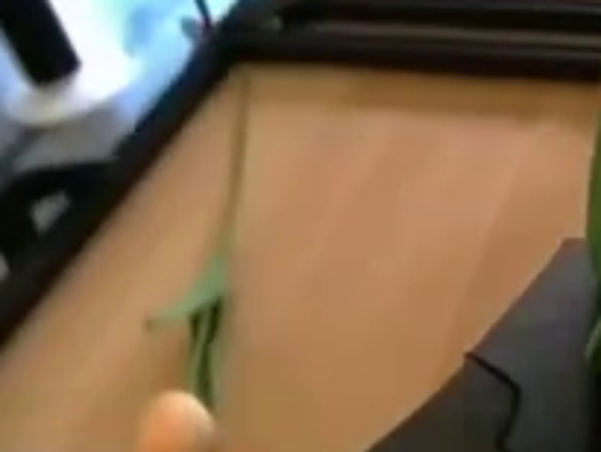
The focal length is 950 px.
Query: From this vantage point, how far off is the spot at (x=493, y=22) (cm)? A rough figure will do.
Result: 66
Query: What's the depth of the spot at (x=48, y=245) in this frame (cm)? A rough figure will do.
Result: 61
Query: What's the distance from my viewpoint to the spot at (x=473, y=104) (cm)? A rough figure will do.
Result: 61
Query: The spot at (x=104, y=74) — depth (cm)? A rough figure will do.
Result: 256
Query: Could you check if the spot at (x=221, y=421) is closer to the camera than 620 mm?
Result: Yep.
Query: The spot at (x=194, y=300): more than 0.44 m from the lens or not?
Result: Yep.
